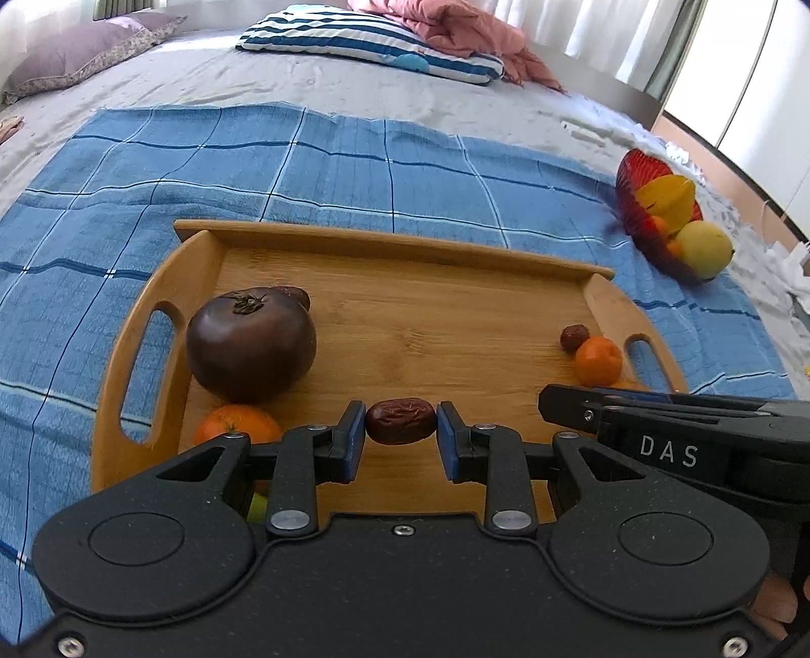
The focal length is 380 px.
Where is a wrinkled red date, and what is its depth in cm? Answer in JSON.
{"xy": [402, 428], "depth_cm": 14.3}
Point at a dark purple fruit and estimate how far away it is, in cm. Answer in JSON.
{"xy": [251, 341], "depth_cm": 15.5}
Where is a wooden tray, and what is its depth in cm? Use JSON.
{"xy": [405, 243], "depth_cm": 27.2}
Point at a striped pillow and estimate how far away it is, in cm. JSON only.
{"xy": [369, 40], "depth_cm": 74.1}
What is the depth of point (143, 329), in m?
0.164
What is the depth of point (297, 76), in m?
0.605
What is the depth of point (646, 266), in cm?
38.0
